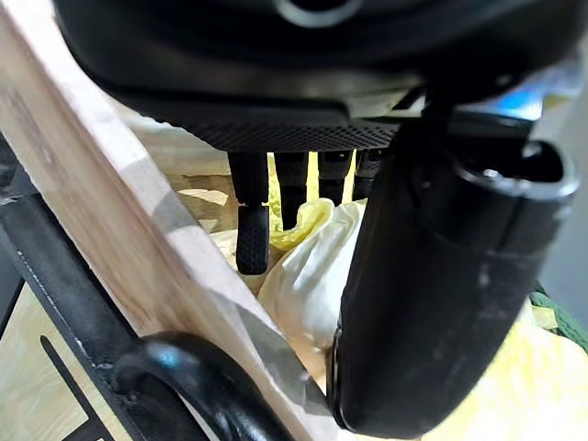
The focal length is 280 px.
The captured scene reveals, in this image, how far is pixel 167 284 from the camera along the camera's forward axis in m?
0.100

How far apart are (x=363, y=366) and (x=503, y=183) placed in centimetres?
5.3

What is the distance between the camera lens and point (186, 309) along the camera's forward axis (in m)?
0.098

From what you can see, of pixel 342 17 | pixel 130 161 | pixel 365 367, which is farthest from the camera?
pixel 130 161

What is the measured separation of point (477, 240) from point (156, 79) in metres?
0.061

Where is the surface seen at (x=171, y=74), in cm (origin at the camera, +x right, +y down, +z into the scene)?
(-2.3, -2.7, 4.8)

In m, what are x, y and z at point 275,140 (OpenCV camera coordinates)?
(-0.009, -0.025, 0.076)

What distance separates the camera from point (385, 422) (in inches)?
3.14

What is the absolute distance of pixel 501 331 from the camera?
60mm

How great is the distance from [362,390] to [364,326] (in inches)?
0.85

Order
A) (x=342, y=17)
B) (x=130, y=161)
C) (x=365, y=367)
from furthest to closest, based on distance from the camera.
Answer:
1. (x=130, y=161)
2. (x=365, y=367)
3. (x=342, y=17)

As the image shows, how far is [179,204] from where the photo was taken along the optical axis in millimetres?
95

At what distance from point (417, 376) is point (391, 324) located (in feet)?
0.058

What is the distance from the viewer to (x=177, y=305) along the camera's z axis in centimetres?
10.1

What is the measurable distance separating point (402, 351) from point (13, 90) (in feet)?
0.607

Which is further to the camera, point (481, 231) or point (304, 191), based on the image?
point (304, 191)

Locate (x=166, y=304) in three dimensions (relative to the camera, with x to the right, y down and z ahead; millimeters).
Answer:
(-55, 28, 108)

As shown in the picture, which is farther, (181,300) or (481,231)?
(181,300)

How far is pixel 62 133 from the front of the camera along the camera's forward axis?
10.7cm

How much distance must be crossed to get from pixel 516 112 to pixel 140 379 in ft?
0.468

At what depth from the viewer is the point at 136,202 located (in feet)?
0.303

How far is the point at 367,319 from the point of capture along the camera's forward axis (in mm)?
65
